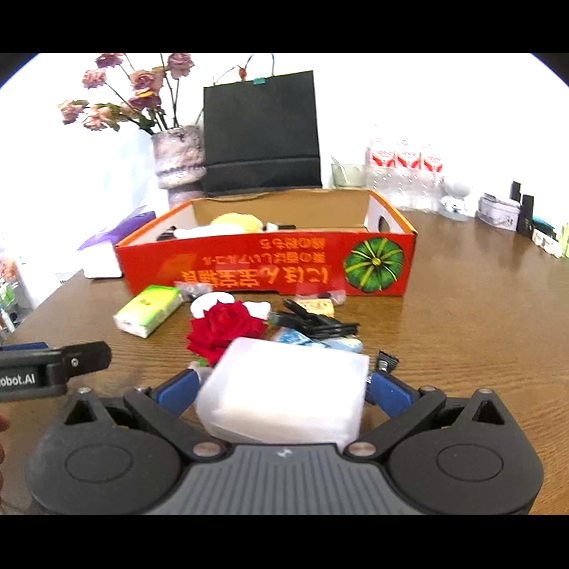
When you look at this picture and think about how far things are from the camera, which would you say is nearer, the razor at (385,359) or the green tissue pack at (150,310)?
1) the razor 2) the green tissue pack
1
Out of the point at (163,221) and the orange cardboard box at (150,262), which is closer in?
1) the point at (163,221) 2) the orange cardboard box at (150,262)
2
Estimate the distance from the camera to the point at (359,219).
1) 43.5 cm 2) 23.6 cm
1
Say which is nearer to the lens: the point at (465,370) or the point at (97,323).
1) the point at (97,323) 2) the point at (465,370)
2
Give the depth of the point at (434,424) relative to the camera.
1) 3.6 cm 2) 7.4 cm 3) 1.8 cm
2
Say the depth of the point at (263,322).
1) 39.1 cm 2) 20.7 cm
2
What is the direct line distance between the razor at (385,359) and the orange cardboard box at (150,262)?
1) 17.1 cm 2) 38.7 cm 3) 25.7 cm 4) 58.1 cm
3
